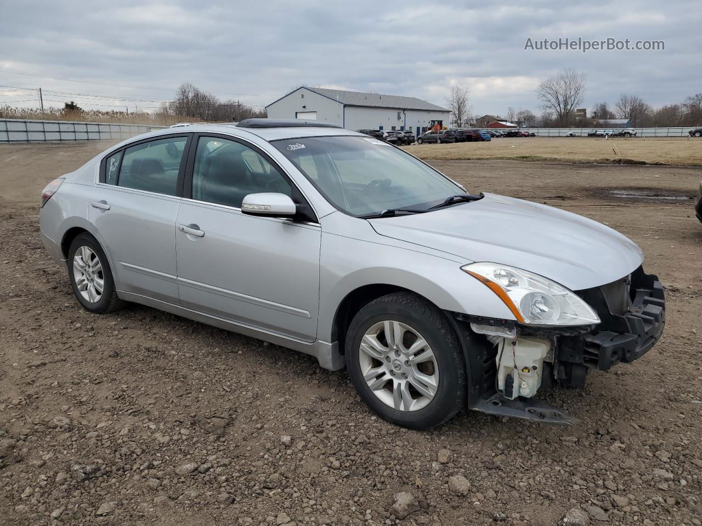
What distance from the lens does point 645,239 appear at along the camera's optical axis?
827 cm

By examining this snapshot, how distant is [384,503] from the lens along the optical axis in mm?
2719

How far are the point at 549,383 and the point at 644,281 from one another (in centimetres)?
110

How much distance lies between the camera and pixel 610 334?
2.96 m

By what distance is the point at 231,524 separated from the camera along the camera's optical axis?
258cm

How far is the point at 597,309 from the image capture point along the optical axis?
3.00 m

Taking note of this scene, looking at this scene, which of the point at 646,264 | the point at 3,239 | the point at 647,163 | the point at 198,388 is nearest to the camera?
the point at 198,388

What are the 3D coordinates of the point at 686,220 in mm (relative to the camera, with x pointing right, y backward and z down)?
(5712, -9875, -723)

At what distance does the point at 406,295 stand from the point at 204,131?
214 cm

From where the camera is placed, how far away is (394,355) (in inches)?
128

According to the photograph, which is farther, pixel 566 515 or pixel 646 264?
pixel 646 264

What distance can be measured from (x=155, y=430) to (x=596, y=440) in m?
2.49

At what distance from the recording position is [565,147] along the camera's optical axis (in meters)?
35.2

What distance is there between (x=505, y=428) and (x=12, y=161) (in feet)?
83.5

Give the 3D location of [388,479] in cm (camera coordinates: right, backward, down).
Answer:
(19, -289, 108)

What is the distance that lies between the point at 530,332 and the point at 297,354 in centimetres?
204

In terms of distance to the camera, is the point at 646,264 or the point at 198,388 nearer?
the point at 198,388

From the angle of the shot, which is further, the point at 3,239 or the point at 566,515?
the point at 3,239

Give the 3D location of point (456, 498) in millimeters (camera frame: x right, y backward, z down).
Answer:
(500, -2750, 1115)

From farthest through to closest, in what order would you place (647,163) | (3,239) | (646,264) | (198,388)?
1. (647,163)
2. (3,239)
3. (646,264)
4. (198,388)

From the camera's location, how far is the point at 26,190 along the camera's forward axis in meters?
14.8

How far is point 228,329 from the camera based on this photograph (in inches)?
163

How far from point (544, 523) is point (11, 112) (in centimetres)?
4530
